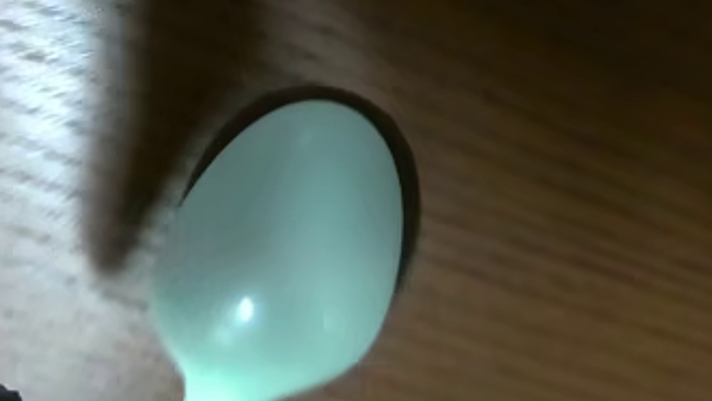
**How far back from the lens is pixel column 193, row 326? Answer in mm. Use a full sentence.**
Measured from the camera, pixel column 193, row 326 is 103 mm away.

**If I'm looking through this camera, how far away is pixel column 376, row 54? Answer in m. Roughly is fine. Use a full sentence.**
In camera coordinates, pixel column 376, row 54 has a depth of 0.09 m.

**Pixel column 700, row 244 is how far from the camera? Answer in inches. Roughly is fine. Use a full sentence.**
Pixel column 700, row 244 is at a depth of 4 in.

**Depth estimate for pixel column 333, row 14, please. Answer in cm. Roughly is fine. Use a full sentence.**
The distance from the camera to pixel column 333, row 14 is 9 cm.

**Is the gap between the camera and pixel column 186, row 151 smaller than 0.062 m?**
no

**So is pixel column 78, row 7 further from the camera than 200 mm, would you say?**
no

